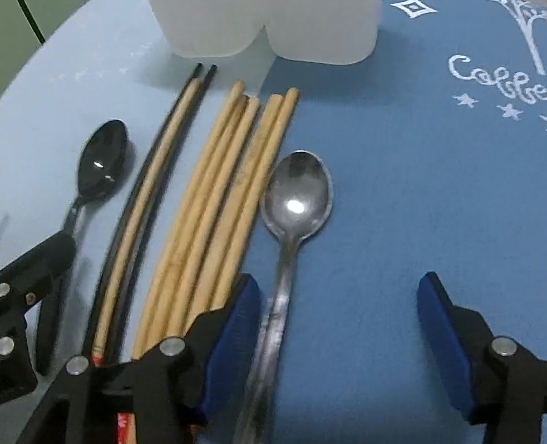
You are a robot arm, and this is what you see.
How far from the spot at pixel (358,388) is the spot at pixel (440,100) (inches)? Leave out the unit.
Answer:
5.6
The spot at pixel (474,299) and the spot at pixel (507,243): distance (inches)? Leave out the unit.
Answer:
1.1
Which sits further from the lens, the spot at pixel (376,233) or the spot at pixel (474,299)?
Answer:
spot at pixel (376,233)
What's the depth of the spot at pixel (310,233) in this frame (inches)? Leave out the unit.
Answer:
5.2
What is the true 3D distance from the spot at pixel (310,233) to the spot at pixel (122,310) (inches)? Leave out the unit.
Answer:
3.4
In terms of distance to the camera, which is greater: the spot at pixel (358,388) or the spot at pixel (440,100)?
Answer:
spot at pixel (440,100)
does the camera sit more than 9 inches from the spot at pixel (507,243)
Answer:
No.
